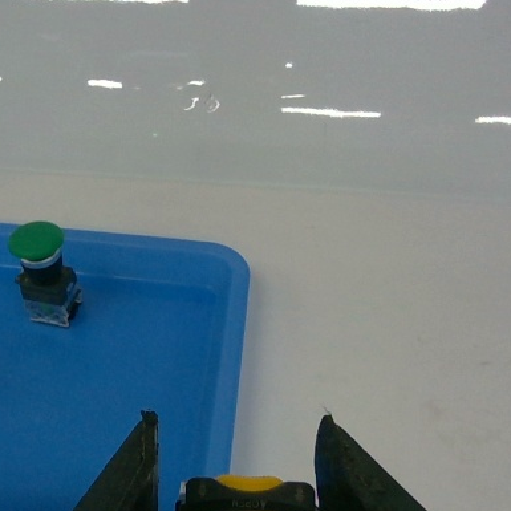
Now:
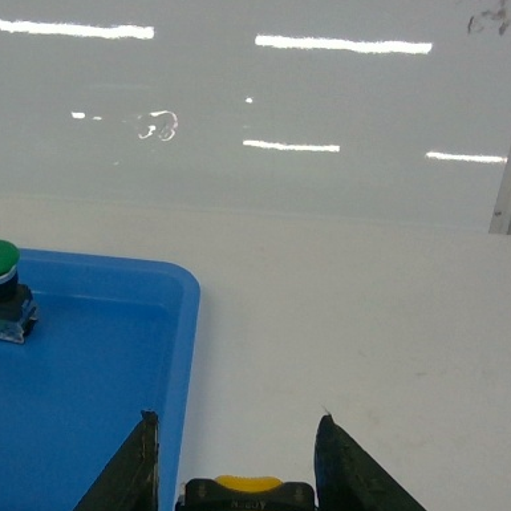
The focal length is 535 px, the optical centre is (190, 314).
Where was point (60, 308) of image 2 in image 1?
[104, 290]
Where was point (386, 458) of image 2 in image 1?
[449, 453]
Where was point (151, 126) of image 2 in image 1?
[195, 97]
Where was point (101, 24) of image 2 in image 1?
out of view
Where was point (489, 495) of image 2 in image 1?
out of view
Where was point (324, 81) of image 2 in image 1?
[382, 43]
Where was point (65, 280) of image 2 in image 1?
[109, 261]
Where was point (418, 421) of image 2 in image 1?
[483, 413]
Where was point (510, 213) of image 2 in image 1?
out of view
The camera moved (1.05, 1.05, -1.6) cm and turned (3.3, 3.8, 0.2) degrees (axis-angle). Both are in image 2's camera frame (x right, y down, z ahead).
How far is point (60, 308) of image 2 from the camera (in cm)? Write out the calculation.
Match in image 1: (104, 290)
Lens distortion: small
Without the rotation = (104, 290) rotated by (-3.3, -3.8, -0.2) degrees = (67, 321)
Parallax in y = 321 - 308 = 13 px
Pixels from centre = 321 - 314 = 7 px
Depth = (focal length × move down - pixels from centre × move ahead) / parallax = (535 × 1.05 - 7 × (-1.6)) / 13 = (561.75 - (-11.2)) / 13 = 572.95 / 13 = 44.1 cm
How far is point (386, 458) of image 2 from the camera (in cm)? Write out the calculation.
Match in image 1: (449, 453)
Lens distortion: small
Without the rotation = (449, 453) rotated by (-3.3, -3.8, -0.2) degrees = (411, 481)
Parallax in x = 411 - 386 = 25 px
Pixels from centre = 411 - 190 = 221 px
Depth = (focal length × move right - pixels from centre × move ahead) / parallax = (535 × 1.05 - 221 × (-1.6)) / 25 = (561.75 - (-353.6)) / 25 = 915.35 / 25 = 36.6 cm
